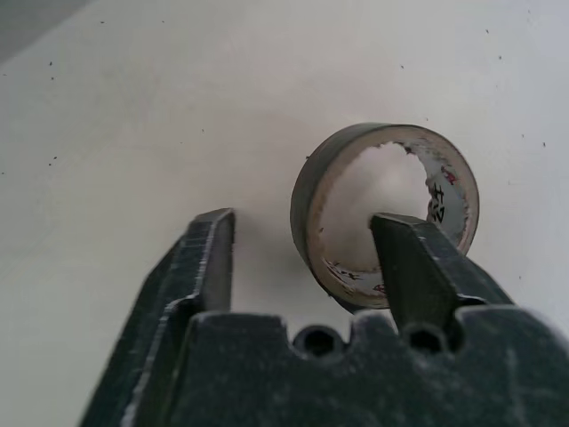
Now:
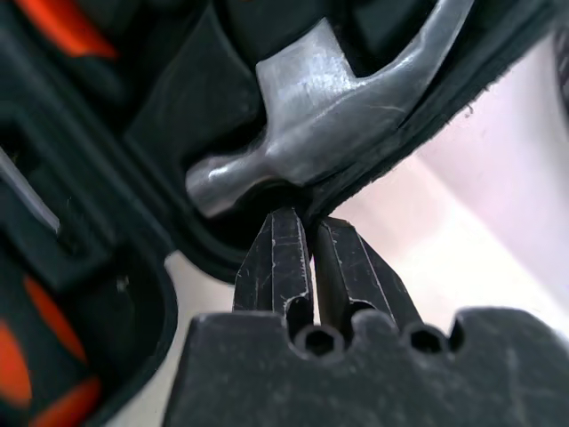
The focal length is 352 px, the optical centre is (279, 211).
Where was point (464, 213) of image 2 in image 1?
out of view
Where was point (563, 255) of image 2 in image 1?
out of view
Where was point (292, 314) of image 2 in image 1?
on the gripper
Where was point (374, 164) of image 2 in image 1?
out of view
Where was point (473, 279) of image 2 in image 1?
out of view
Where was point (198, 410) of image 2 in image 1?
on the gripper
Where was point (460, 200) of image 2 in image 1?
out of view
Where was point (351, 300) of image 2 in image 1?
on the gripper
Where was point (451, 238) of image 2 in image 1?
out of view
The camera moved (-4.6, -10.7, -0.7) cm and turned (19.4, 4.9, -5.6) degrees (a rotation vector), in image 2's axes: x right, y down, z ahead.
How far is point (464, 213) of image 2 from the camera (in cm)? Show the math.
Same point in image 1: out of view, so can't triangulate
Estimated depth ≈ 20.7 cm
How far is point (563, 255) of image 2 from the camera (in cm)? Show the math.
Same point in image 1: out of view, so can't triangulate
Estimated depth ≈ 21.7 cm
